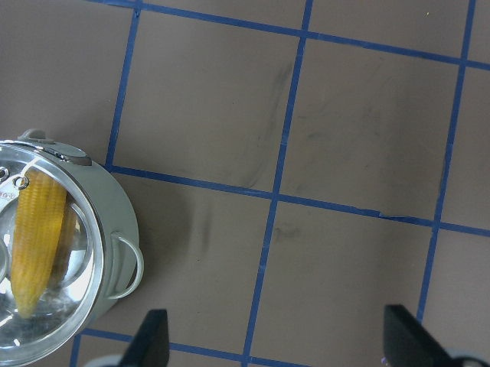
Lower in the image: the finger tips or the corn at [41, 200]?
the finger tips
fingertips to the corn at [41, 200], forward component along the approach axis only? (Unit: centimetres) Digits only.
25.8
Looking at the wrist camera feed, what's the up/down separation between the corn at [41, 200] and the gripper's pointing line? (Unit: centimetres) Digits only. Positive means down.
-1.4
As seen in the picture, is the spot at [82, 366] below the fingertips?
yes
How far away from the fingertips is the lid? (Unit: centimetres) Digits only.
38.0
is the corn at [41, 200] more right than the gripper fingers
no
